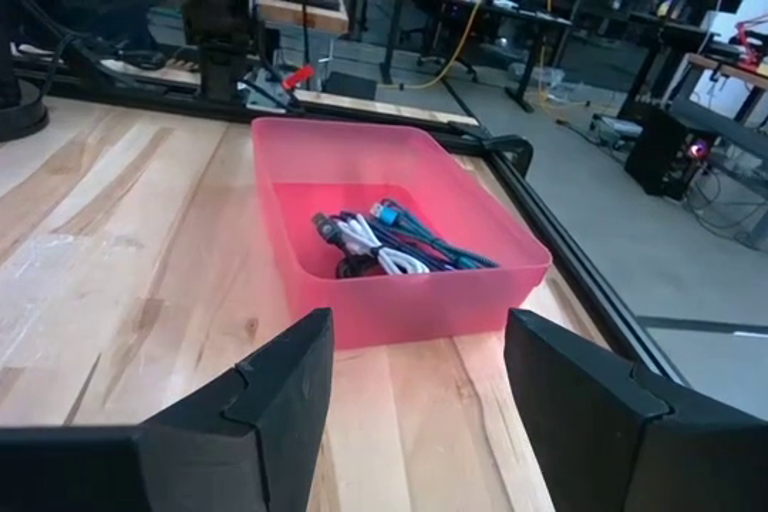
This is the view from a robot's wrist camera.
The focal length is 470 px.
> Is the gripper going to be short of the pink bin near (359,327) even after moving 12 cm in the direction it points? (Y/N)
Y
